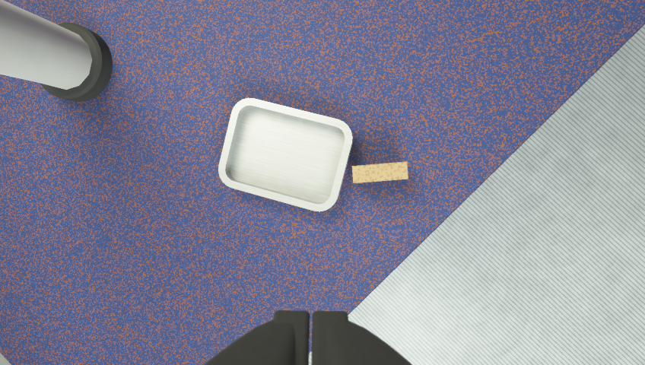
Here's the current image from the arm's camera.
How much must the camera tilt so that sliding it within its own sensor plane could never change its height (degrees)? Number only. 7
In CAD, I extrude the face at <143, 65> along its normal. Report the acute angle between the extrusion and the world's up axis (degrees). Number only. 0
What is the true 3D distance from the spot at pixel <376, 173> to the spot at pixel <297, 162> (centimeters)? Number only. 9.2
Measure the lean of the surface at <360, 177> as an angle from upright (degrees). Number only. 90
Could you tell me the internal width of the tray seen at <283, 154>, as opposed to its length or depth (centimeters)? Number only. 8.6
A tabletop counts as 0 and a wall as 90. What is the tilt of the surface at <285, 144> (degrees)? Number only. 0
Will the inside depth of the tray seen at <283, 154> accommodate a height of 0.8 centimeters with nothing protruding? Yes.
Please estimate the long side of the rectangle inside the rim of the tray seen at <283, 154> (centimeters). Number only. 12.2
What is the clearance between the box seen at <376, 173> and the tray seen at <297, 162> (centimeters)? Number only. 0.7
